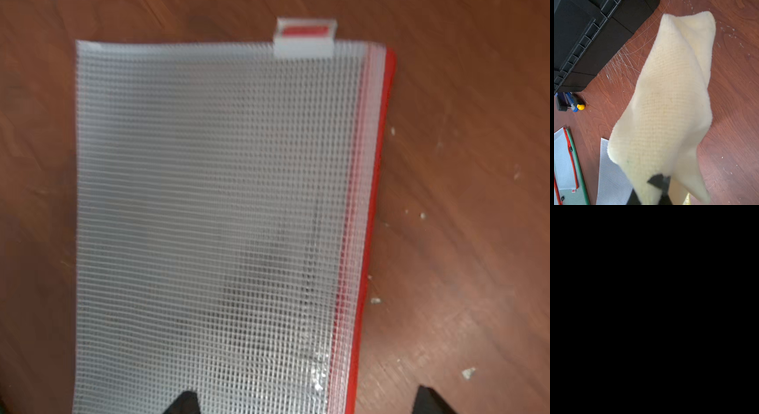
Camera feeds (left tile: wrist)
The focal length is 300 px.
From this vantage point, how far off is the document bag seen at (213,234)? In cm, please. It's 17.9 centimetres away.
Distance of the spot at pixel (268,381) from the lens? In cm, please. About 16.9 centimetres.
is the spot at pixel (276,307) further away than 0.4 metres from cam No
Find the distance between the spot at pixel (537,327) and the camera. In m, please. I'd estimate 0.128 metres.
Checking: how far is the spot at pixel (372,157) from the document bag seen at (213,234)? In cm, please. Straight line: 9.8 centimetres.
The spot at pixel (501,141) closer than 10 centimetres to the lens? No
